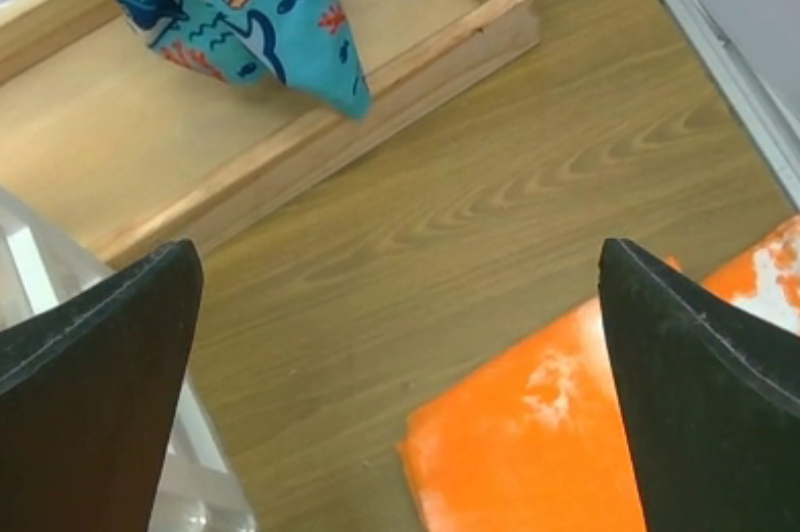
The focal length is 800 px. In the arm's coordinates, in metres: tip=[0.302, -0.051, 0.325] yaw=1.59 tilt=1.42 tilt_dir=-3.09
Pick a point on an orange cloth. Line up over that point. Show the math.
Orange cloth: pixel (515, 457)
Going straight down, the gripper lands at: (515, 491)
Error right in the picture ≈ 0.001 m
Error up in the picture ≈ 0.015 m
Picture right, in the arm's axes = (cos(yaw), sin(yaw)) = (cos(1.59), sin(1.59)) = (-0.019, 1.000)
Picture up, in the arm's axes = (-sin(yaw), cos(yaw)) = (-1.000, -0.019)
Move = error right × picture right + error up × picture up = 0.001 × (-0.019, 1.000) + 0.015 × (-1.000, -0.019) = (-0.015, 0.001) m
New position = tip + move = (0.302, -0.051) + (-0.015, 0.001) = (0.287, -0.050) m
Distance to move = √((-0.015)² + 0.001²) = 0.015 m
Lined up to begin with (within 0.02 m)? 0.015 < 0.02, so yes
